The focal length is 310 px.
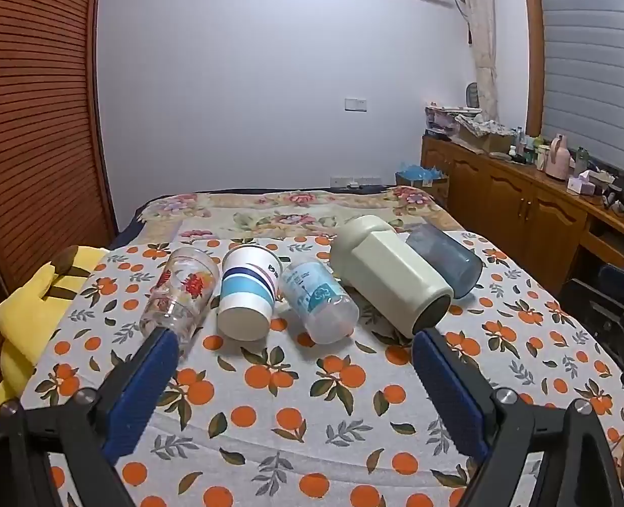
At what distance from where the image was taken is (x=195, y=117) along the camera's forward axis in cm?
190.4

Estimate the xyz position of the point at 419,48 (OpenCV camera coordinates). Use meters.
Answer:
(0.863, -1.587, 1.921)

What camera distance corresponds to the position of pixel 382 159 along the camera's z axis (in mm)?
2337

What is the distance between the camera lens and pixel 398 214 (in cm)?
133.4

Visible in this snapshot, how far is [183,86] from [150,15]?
63.2 cm

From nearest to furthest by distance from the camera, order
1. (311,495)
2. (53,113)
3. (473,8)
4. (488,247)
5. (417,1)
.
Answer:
1. (311,495)
2. (488,247)
3. (53,113)
4. (473,8)
5. (417,1)

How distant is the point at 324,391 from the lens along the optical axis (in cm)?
25.2

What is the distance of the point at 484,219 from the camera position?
5.533 ft

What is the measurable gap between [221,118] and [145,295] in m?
1.93

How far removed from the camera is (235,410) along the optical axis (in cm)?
22.7

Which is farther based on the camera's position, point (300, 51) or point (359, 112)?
point (359, 112)

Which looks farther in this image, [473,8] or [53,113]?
[473,8]

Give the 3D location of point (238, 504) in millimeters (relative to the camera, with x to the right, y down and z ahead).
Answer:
(-48, 173, 155)

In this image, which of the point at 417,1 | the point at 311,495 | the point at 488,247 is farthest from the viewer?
the point at 417,1

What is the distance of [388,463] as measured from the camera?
0.19m

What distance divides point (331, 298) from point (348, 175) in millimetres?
2186

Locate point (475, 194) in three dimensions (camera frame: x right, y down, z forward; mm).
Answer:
(1044, -365, 1756)

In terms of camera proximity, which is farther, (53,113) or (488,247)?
(53,113)

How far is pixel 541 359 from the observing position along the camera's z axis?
0.27 metres

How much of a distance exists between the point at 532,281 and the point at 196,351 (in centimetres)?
49.3

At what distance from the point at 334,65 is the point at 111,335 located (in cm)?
220.5

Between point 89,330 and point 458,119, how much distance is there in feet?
6.99

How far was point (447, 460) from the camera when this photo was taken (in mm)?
187
